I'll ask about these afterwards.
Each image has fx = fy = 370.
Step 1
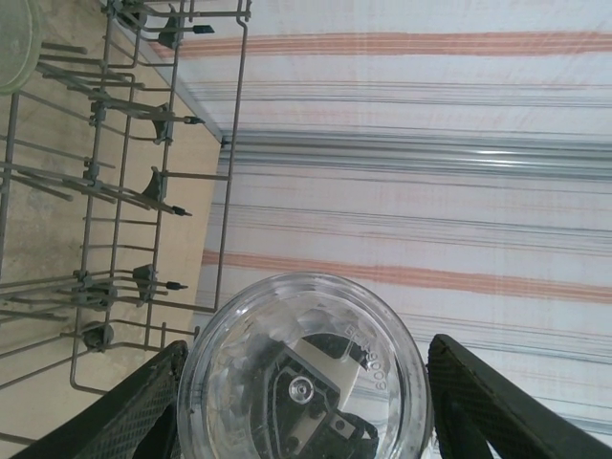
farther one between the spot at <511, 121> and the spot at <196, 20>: The spot at <511, 121>.
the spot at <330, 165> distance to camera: 796 millimeters.
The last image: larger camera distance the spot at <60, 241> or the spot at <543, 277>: The spot at <543, 277>.
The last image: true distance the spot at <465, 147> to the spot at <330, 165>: 269 millimeters.
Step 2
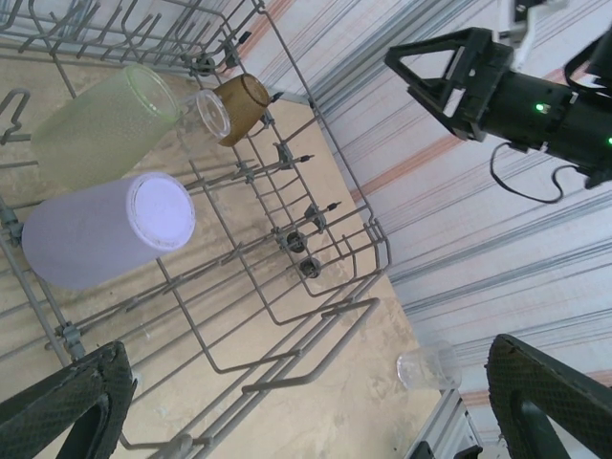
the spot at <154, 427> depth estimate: 360 millimeters.
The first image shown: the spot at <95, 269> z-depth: 443 millimeters.
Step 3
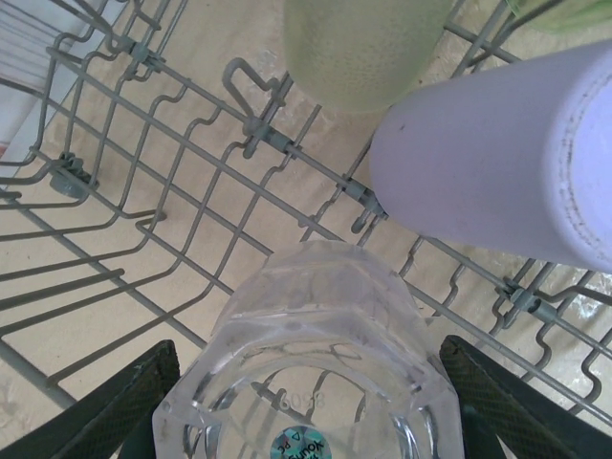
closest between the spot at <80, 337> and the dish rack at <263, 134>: The dish rack at <263, 134>.
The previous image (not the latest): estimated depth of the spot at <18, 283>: 326 millimeters.
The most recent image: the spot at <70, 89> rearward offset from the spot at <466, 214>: 189 millimeters.
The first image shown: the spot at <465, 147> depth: 723 millimeters.
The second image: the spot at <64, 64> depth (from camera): 448 millimeters.
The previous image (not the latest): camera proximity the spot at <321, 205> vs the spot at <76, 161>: The spot at <76, 161>.
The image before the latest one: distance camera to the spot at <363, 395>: 598 millimeters.
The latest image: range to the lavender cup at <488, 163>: 107 millimeters.
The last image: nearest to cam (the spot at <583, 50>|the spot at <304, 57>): The spot at <583, 50>.
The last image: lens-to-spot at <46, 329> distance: 339 millimeters.
